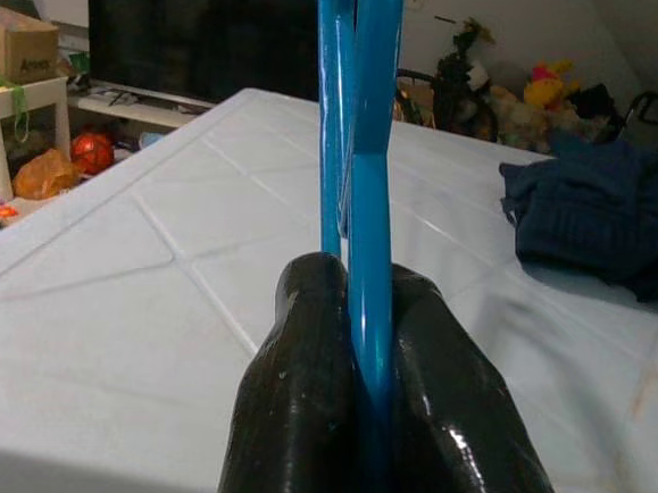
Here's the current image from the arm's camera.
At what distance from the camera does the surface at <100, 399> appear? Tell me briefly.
The estimated depth of the surface at <100, 399> from the camera is 16.3 cm.
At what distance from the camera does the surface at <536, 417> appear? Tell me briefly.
The estimated depth of the surface at <536, 417> from the camera is 21.7 cm.
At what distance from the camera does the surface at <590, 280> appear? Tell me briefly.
The estimated depth of the surface at <590, 280> from the camera is 37.2 cm.
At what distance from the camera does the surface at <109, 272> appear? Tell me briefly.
The estimated depth of the surface at <109, 272> from the camera is 23.2 cm.
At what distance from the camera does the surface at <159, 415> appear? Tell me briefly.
The estimated depth of the surface at <159, 415> from the camera is 16.5 cm.
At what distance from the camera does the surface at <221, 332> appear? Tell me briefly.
The estimated depth of the surface at <221, 332> from the camera is 21.5 cm.
